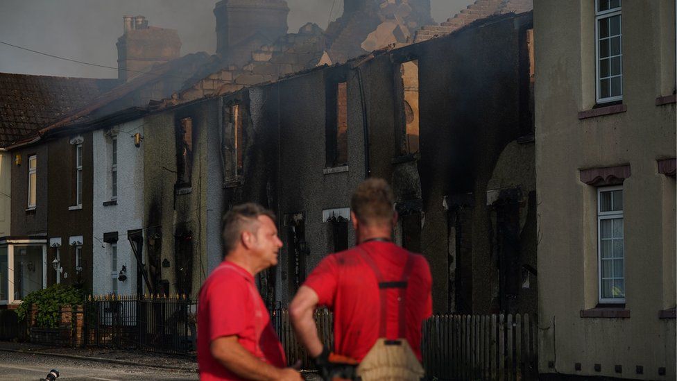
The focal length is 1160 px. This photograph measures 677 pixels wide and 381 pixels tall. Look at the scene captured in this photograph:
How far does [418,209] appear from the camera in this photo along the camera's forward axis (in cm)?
2112

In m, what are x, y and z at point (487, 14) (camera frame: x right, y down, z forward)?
(4.25, -5.00, 32.81)

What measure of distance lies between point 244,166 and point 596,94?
41.2 ft

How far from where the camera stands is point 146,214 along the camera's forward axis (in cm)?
3153

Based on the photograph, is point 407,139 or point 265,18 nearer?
point 407,139

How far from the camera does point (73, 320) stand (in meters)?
30.5

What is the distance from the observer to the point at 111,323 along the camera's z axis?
29.8m

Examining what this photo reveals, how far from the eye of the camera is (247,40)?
44.5m

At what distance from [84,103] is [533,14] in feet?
99.1

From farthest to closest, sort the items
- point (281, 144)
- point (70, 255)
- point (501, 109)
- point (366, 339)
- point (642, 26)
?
1. point (70, 255)
2. point (281, 144)
3. point (501, 109)
4. point (642, 26)
5. point (366, 339)

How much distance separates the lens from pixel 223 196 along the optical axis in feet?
91.2

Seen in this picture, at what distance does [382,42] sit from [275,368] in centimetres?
3378

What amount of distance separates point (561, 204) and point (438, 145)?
469cm

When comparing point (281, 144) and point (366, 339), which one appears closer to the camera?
point (366, 339)

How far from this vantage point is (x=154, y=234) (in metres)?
31.0

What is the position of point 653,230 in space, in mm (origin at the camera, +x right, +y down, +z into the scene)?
(4040, 517, 14836)

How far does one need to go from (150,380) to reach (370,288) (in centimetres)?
1396

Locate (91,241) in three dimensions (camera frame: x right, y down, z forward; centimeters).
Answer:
(-747, 153, 3488)

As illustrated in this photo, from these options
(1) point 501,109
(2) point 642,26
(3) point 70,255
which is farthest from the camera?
(3) point 70,255

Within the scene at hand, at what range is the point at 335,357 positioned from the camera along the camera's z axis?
217 inches

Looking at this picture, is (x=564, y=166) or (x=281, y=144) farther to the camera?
(x=281, y=144)

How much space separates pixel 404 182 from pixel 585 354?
21.9 ft

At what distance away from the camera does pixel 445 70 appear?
67.1ft
